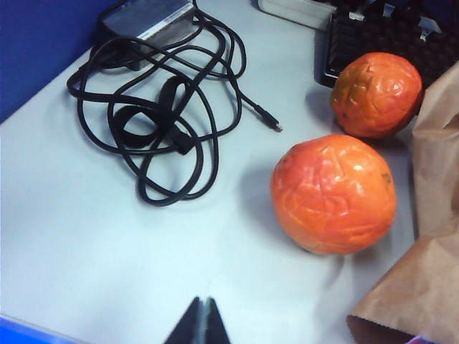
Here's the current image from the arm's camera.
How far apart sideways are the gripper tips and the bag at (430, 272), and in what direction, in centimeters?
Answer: Right by 10.7cm.
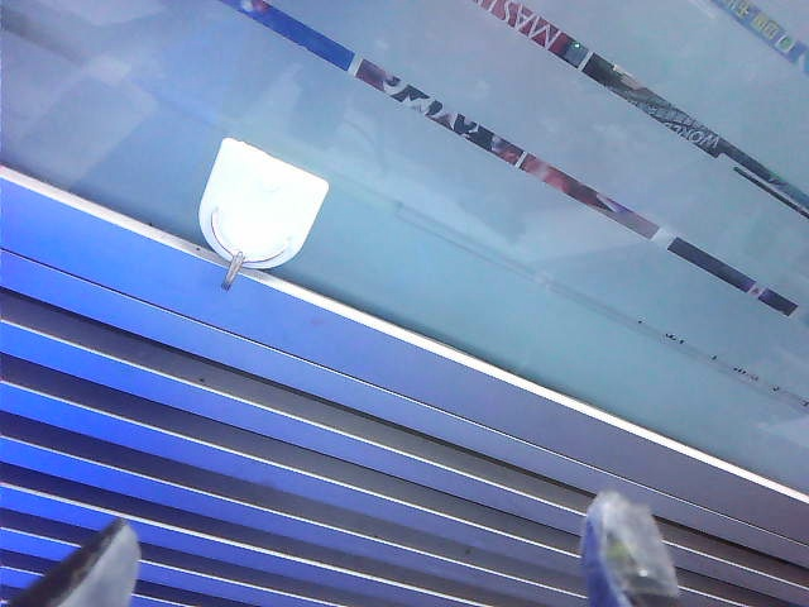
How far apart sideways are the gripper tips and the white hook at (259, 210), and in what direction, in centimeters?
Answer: Left by 7.9cm.
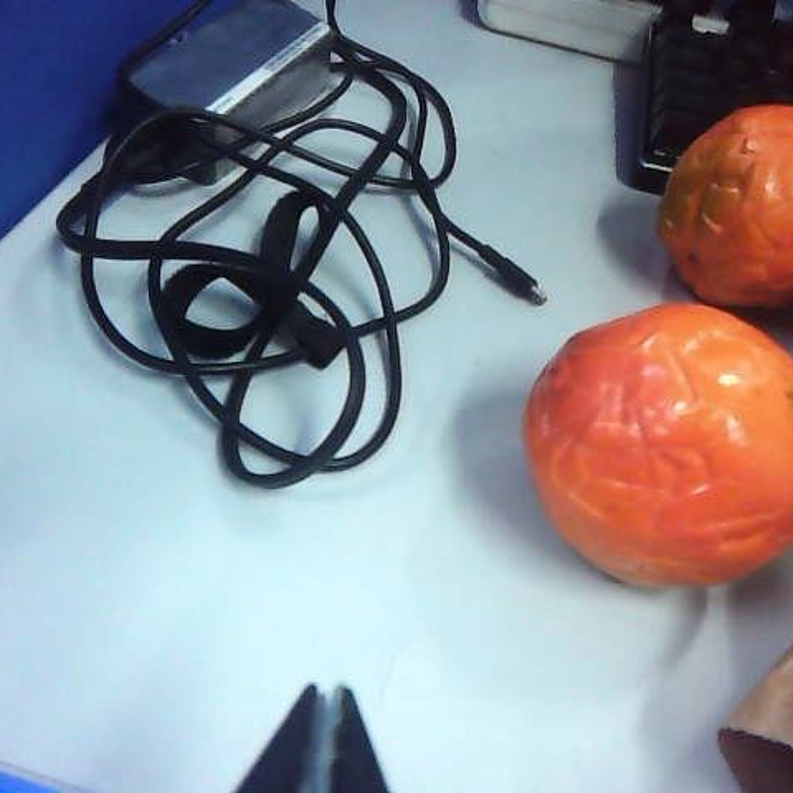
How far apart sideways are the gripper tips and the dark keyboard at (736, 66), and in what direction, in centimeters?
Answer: Right by 17.4cm.
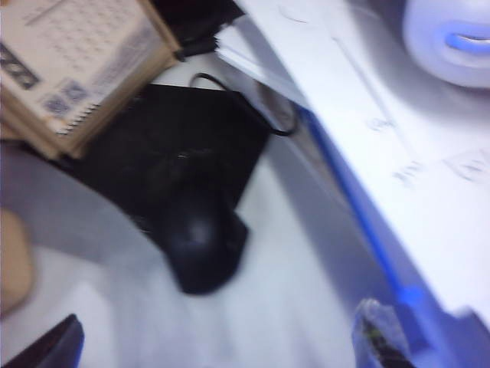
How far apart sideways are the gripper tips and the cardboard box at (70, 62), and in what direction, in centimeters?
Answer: Left by 16.4cm.
